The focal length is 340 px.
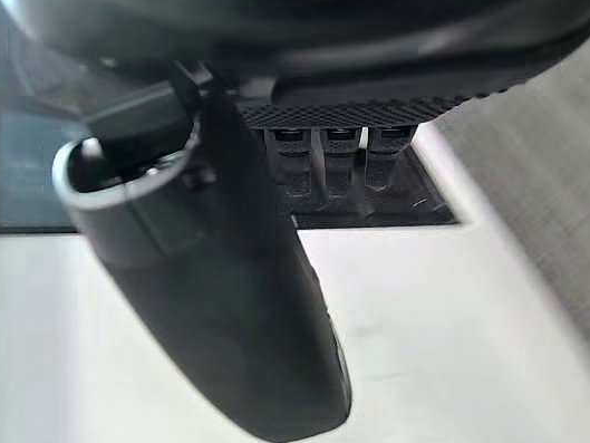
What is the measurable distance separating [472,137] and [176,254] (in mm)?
744

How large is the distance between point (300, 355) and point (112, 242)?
3.8 cm

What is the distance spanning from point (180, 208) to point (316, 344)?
39 millimetres

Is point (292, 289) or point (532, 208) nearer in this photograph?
point (292, 289)

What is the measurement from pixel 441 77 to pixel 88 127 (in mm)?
53

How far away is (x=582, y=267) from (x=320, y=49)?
2.205ft

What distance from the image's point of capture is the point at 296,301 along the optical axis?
6.0 cm

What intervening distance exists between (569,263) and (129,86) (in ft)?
2.266

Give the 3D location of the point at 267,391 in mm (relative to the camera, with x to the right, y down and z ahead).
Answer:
(-5, 32, 63)

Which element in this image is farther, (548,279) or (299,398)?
(548,279)

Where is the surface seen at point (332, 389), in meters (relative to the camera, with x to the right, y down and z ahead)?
(0.008, 0.037, 0.073)

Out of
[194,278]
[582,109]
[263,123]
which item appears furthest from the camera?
[582,109]

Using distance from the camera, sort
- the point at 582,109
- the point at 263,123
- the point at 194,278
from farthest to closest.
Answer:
the point at 582,109, the point at 263,123, the point at 194,278

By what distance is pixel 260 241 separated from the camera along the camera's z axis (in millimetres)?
52

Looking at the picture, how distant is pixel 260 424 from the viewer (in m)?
0.068

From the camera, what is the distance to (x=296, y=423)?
2.76 inches

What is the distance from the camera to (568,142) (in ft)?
1.777

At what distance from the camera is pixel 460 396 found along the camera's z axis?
0.985 feet

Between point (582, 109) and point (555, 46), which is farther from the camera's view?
point (582, 109)

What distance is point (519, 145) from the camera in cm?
60.1

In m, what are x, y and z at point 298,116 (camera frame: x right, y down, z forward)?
(0.001, -0.024, 0.079)

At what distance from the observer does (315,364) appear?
0.068 metres

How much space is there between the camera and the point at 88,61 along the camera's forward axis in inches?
1.87
